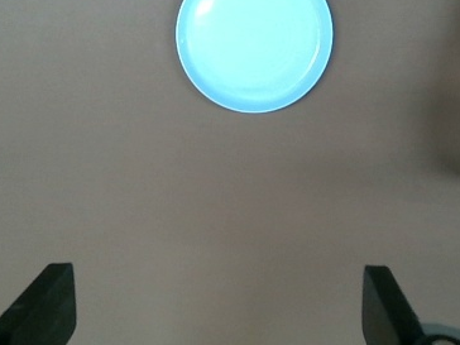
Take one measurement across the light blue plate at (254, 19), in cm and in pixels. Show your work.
True size ≈ 18.5 cm
Edges: (176, 34), (331, 34)
Size in pixels = 331 - 176 = 155 px
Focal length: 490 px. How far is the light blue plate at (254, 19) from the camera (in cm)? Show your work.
Distance = focal length × true size / size in pixels = 490 × 18.5 / 155 = 58.5 cm
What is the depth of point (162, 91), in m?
0.613
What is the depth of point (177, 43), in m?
0.587
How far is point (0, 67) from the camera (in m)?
0.611
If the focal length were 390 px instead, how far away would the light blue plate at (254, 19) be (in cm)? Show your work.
Distance = focal length × true size / size in pixels = 390 × 18.5 / 155 = 46.5 cm
